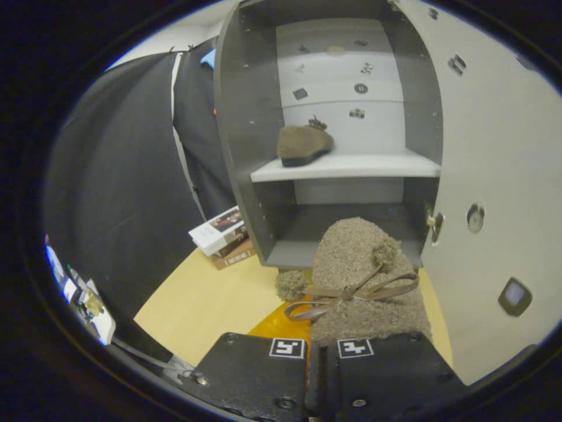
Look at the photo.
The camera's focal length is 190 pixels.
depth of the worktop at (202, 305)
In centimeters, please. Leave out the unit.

43.7

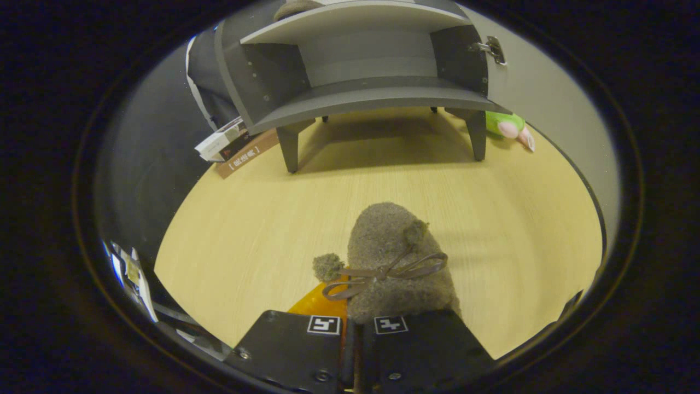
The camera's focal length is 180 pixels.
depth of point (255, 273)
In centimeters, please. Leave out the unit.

17.4

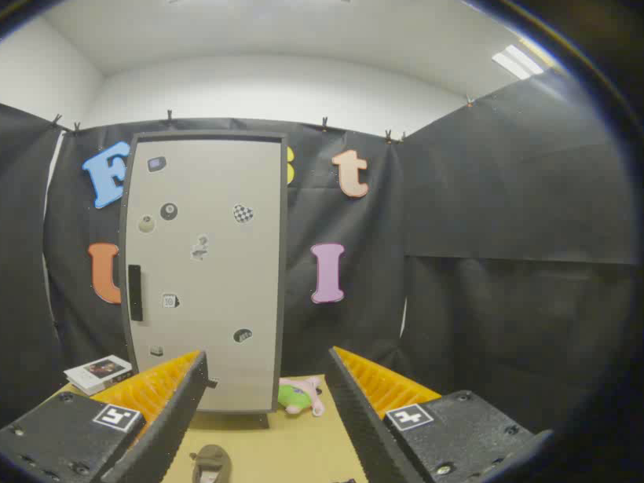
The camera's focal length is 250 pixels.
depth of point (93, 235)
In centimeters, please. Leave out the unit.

79.4

